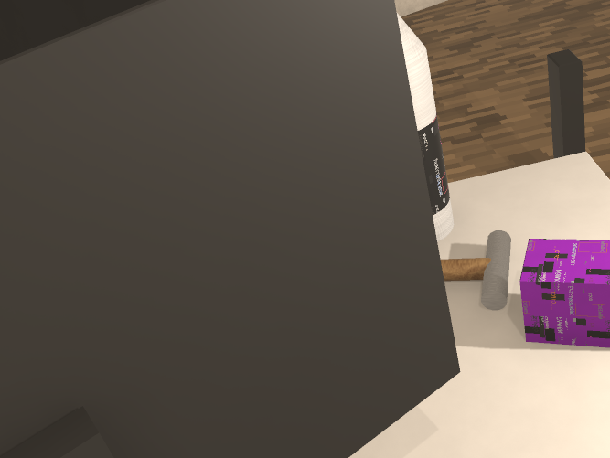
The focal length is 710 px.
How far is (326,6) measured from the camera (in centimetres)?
36.8

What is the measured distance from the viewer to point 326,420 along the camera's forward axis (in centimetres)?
47.4

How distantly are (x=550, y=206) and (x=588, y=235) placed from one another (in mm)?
78

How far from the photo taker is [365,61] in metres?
0.394

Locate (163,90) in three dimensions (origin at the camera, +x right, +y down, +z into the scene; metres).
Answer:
(-0.066, -0.064, 0.334)

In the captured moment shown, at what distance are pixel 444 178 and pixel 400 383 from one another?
1.333 ft

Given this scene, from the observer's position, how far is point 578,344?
68.7 centimetres

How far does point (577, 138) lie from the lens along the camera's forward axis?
1.946 m

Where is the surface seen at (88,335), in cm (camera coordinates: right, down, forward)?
(-10.7, 5.3, 35.4)

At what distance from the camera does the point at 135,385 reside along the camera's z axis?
0.380 meters

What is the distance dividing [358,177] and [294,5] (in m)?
0.108

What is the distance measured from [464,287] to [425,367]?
0.994ft

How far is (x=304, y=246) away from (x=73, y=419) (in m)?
0.154

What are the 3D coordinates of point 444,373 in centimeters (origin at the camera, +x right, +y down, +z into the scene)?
(10.4, 10.7, 53.0)

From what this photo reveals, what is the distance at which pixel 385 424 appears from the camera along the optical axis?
1.677 feet

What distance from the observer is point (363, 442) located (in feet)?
1.654

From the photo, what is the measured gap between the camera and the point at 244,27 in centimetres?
34.6

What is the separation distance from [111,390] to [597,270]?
1.529ft
